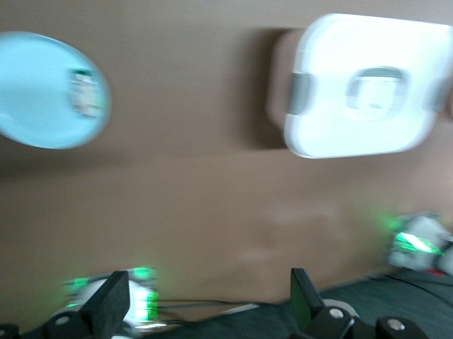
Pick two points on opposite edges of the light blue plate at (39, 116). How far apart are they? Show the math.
Actual size ≈ 18.1 cm
Edge pixels: (55, 39), (55, 147)
Size in pixels = 147 - 39 = 108 px
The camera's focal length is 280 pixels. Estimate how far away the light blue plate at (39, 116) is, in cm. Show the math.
Depth = focal length × actual size / size in pixels = 280 × 18.1 / 108 = 46.9 cm
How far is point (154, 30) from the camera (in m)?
0.48
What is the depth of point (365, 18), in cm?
42.9
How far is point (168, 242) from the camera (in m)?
0.69
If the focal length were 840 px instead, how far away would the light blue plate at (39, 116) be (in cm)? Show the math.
Depth = focal length × actual size / size in pixels = 840 × 18.1 / 108 = 140.8 cm
